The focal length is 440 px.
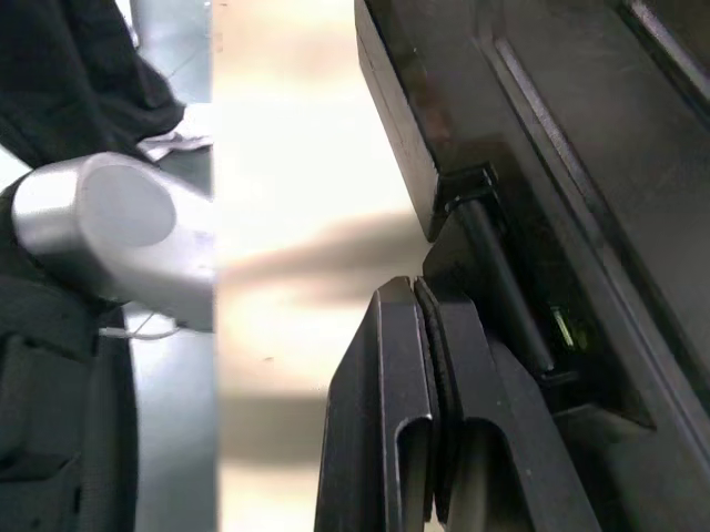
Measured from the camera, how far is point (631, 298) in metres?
0.066

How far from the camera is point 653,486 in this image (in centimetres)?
6.2

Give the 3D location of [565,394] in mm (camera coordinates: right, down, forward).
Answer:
(34, 20, 69)

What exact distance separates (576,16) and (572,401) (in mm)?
75

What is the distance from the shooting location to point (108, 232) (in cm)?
27.2

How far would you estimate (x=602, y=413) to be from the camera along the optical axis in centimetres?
6.7

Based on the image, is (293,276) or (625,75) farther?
(293,276)

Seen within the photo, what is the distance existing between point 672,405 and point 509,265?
1.19 inches

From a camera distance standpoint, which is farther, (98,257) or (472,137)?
(98,257)

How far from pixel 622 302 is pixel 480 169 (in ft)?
0.106

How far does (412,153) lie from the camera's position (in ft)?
0.306

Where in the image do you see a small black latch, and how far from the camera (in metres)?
[488, 223], 0.079 metres

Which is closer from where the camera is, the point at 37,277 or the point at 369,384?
the point at 369,384

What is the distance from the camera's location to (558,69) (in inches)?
3.33

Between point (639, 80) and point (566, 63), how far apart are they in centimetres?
1.3

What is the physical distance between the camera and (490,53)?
3.44 inches

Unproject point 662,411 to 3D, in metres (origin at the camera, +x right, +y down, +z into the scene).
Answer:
(0.044, 0.020, 0.061)

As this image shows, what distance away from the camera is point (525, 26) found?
8.8cm
